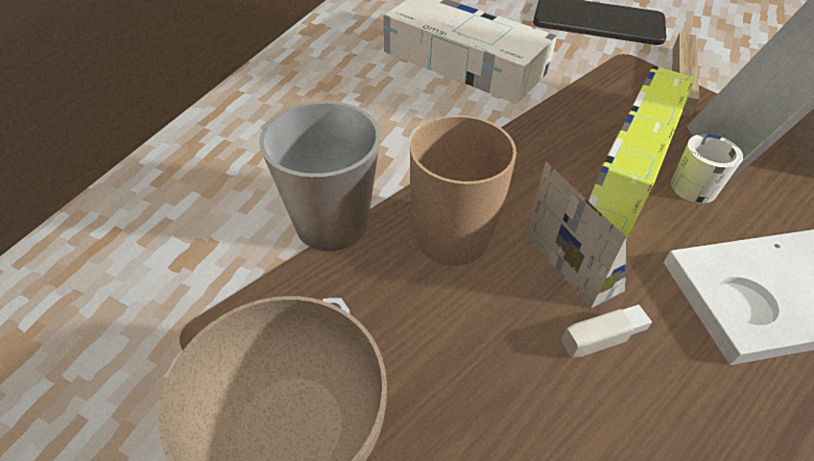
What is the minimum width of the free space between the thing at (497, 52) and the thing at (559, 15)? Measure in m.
0.080
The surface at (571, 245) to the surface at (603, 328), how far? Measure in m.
0.058
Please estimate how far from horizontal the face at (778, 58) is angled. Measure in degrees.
69
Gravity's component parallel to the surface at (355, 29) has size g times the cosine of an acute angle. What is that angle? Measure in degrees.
90
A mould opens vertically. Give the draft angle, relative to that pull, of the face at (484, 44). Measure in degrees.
89
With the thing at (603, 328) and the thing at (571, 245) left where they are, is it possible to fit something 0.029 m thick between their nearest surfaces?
No.
